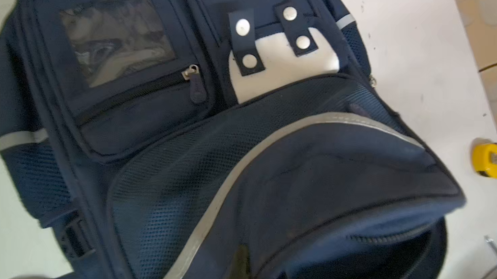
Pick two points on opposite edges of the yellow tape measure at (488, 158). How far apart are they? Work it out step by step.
Actual size ≈ 5.6 cm
Edge pixels: (488, 143), (488, 176)
Size in pixels = 176 − 143 = 33 px
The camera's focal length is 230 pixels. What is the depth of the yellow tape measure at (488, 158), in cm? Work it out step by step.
Depth = focal length × actual size / size in pixels = 230 × 5.6 / 33 = 39.0 cm
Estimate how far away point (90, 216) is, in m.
0.192
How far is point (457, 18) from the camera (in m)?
0.449
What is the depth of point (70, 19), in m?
0.218
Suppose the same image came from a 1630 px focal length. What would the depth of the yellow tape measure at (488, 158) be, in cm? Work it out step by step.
Depth = focal length × actual size / size in pixels = 1630 × 5.6 / 33 = 276.6 cm
